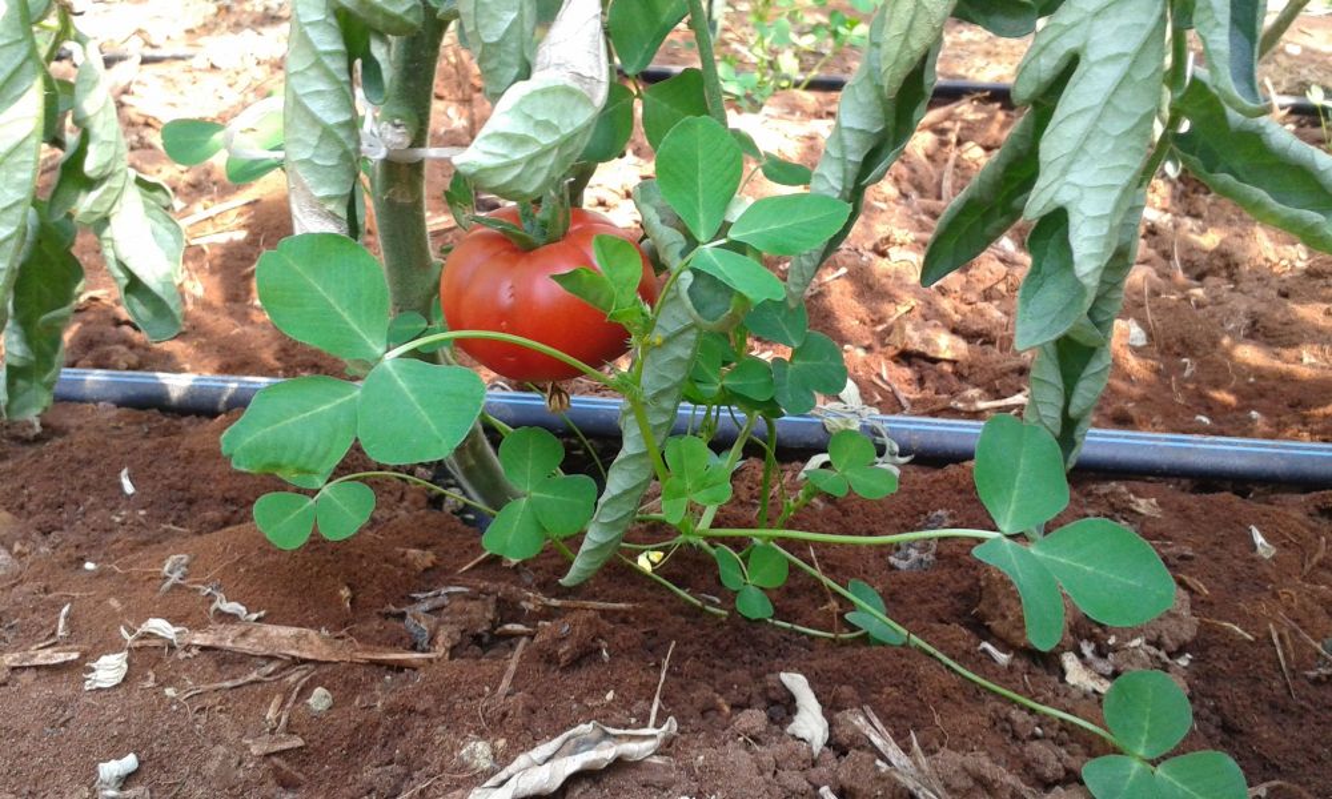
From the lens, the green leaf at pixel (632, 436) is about 48.2 centimetres away.
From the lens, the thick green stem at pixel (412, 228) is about 54.9 centimetres away.
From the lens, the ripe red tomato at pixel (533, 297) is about 49.9 centimetres away.
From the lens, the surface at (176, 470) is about 63.8 centimetres away.
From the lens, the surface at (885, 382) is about 76.5 centimetres away.
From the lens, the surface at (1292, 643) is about 54.6 centimetres away.
